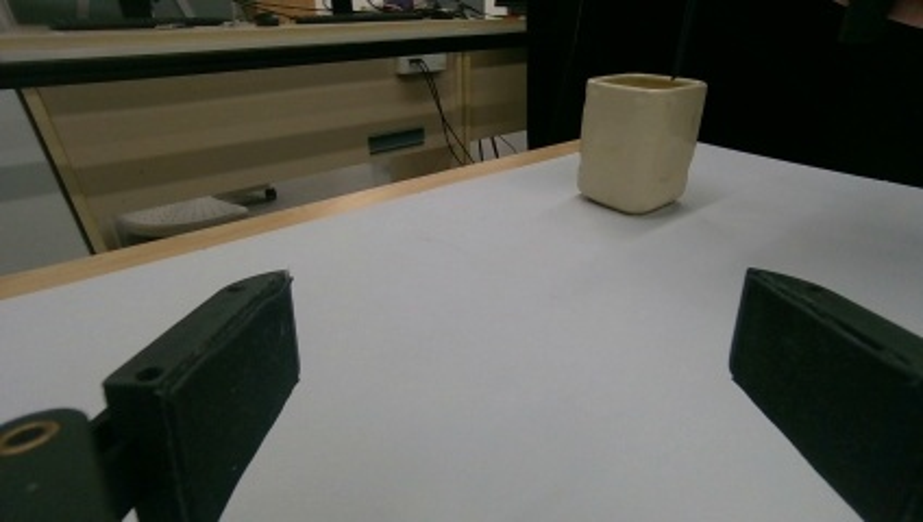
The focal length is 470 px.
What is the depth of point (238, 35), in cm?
119.1
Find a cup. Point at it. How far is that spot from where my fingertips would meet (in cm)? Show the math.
Where the fingertips would meet: pixel (502, 292), depth ≈ 11.4 cm
Cup: pixel (643, 107), depth ≈ 37.0 cm
Ahead = object depth − fingertip depth = 37.0 − 11.4 = 25.6 cm
Right of the fingertips ≈ 13.3 cm
Down from the fingertips ≈ -12.9 cm
Straight-line distance = √(ahead² + right² + down²) = √(25.6² + 13.3² + (-12.9)²) = 31.6 cm
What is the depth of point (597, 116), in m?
0.404
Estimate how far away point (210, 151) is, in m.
1.282
